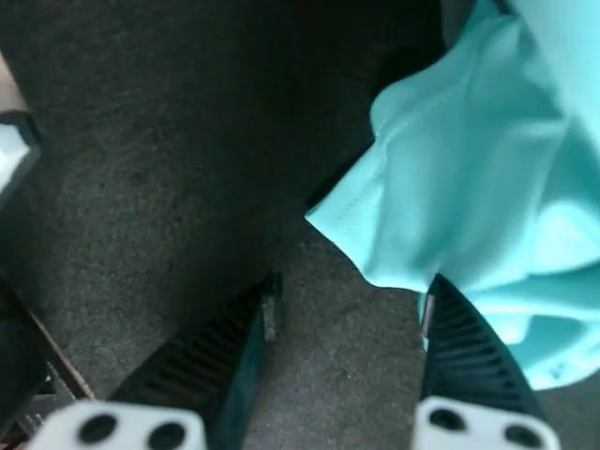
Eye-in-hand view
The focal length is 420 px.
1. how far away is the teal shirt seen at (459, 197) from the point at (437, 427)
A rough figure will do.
91 mm
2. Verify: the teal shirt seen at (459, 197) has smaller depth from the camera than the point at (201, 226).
Yes
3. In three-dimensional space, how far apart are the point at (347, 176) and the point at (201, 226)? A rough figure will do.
67 mm
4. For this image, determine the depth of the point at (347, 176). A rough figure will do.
172 mm
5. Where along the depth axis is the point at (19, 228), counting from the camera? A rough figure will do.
187 mm
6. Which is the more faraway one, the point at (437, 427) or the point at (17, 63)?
The point at (17, 63)
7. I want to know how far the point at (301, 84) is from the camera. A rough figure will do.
165 mm
